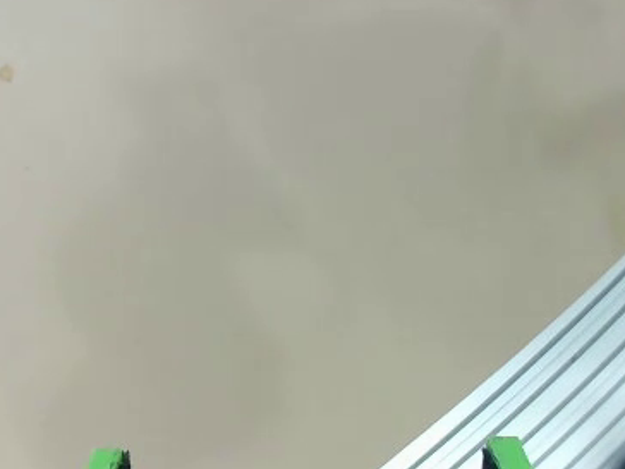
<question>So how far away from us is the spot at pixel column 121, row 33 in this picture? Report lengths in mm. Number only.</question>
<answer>544</answer>
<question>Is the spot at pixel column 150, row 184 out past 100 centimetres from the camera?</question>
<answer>no</answer>
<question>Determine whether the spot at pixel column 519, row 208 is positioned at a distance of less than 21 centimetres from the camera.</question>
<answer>no</answer>
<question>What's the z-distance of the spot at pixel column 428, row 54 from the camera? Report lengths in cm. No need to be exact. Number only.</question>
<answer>54</answer>
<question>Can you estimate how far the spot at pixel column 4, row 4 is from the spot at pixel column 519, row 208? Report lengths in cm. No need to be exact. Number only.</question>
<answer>54</answer>
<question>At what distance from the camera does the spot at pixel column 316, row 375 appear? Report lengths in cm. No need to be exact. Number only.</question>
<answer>50</answer>
